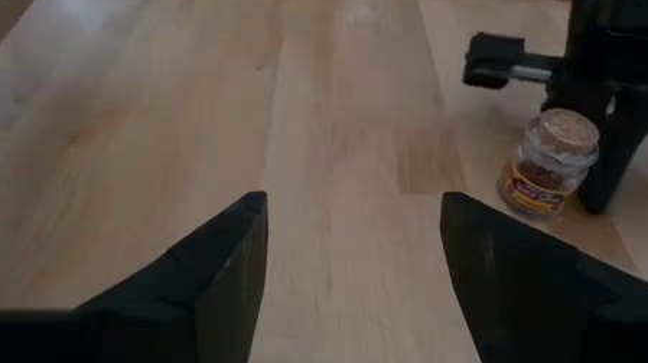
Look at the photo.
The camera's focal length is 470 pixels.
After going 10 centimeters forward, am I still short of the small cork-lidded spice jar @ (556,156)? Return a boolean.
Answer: true
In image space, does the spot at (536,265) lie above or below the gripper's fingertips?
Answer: below
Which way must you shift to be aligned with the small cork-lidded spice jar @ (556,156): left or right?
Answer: right
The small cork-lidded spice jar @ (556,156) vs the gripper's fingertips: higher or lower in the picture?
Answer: higher
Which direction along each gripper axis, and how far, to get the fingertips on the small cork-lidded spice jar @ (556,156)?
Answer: right: 12.4 centimeters / down: 4.5 centimeters / forward: 14.3 centimeters
